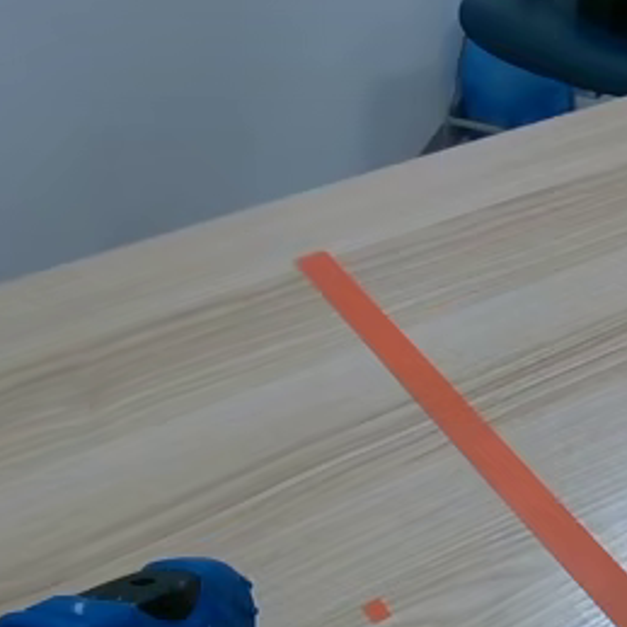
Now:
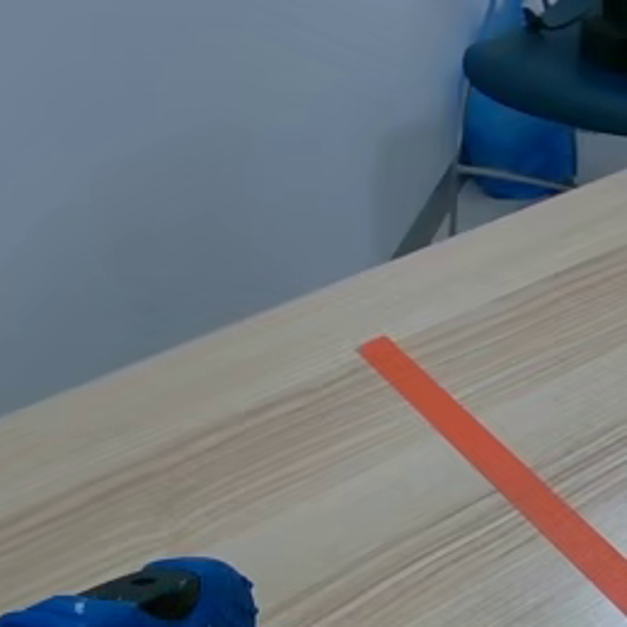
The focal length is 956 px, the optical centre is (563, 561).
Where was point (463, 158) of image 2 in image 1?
[458, 111]
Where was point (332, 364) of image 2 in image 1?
[269, 274]
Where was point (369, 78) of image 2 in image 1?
[364, 22]
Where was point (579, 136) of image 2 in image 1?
[577, 97]
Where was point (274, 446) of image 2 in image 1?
[201, 347]
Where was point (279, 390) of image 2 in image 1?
[213, 295]
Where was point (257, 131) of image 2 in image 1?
[244, 65]
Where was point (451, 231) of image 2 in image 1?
hidden
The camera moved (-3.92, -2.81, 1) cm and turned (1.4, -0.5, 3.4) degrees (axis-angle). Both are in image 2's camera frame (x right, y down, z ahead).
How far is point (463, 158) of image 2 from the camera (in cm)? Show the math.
Match in image 1: (458, 111)
Lens distortion: small
With the camera's turn undone = (458, 111) rotated by (-1.4, 0.5, -3.4) degrees = (442, 146)
Shift in x = 442 - 463 = -21 px
Pixels from centre = 442 - 563 = -121 px
Depth = (focal length * move right - pixels from centre * move ahead) / shift = (956 * (-3.92) - (-121) * 1) / (-21) = (-3747.52 - (-121)) / (-21) = -3626.52 / (-21) = 172.7 cm
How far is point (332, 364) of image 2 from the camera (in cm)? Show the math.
Match in image 1: (269, 274)
Lens distortion: small
With the camera's turn undone = (269, 274) rotated by (-1.4, 0.5, -3.4) degrees = (264, 317)
Shift in x = 264 - 332 = -68 px
Pixels from centre = 264 - 563 = -299 px
Depth = (focal length * move right - pixels from centre * move ahead) / shift = (956 * (-3.92) - (-299) * 1) / (-68) = (-3747.52 - (-299)) / (-68) = -3448.52 / (-68) = 50.7 cm
